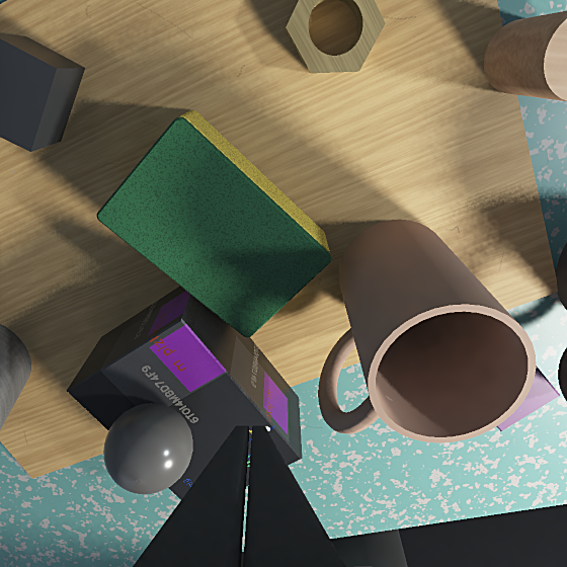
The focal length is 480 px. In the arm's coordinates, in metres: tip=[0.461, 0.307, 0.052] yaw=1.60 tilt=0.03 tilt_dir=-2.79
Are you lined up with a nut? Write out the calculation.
Nut: at (352, 57)
Where the gripper would land: (263, 270)
Gap right in the picture ≈ 0.039 m
Gap up in the picture ≈ 0.098 m
Picture right, in the arm's axes = (cos(yaw), sin(yaw)) = (cos(1.60), sin(1.60)) = (-0.029, 1.000)
Picture up, in the arm's axes = (-sin(yaw), cos(yaw)) = (-1.000, -0.029)
Move = gap right × picture right + gap up × picture up = 0.039 × (-0.029, 1.000) + 0.098 × (-1.000, -0.029) = (-0.099, 0.036) m
Target = tip + move = (0.461, 0.307) + (-0.099, 0.036) = (0.362, 0.343) m
Length of the move = √((-0.099)² + 0.036²) = 0.105 m
Lined up (within 0.02 m)? 0.105 ≥ 0.02, so no
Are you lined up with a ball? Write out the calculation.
Ball: at (148, 449)
Where the gripper would land: (263, 270)
Gap right in the picture ≈ -0.051 m
Gap up in the picture ≈ -0.068 m
Picture right, in the arm's axes = (cos(yaw), sin(yaw)) = (cos(1.60), sin(1.60)) = (-0.029, 1.000)
Picture up, in the arm's axes = (-sin(yaw), cos(yaw)) = (-1.000, -0.029)
Move = gap right × picture right + gap up × picture up = -0.051 × (-0.029, 1.000) + (-0.068) × (-1.000, -0.029) = (0.069, -0.049) m
Target = tip + move = (0.461, 0.307) + (0.069, -0.049) = (0.530, 0.258) m
Length of the move = √(0.069² + (-0.049)²) = 0.085 m
Lined up (within 0.02 m)? 0.085 ≥ 0.02, so no
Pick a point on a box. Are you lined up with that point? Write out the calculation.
Box: at (189, 380)
Where the gripper would land: (263, 270)
Gap right in the picture ≈ -0.038 m
Gap up in the picture ≈ -0.056 m
Picture right, in the arm's axes = (cos(yaw), sin(yaw)) = (cos(1.60), sin(1.60)) = (-0.029, 1.000)
Picture up, in the arm's axes = (-sin(yaw), cos(yaw)) = (-1.000, -0.029)
Move = gap right × picture right + gap up × picture up = -0.038 × (-0.029, 1.000) + (-0.056) × (-1.000, -0.029) = (0.057, -0.036) m
Target = tip + move = (0.461, 0.307) + (0.057, -0.036) = (0.518, 0.271) m
Length of the move = √(0.057² + (-0.036)²) = 0.067 m
Lined up (within 0.02 m)? 0.067 ≥ 0.02, so no
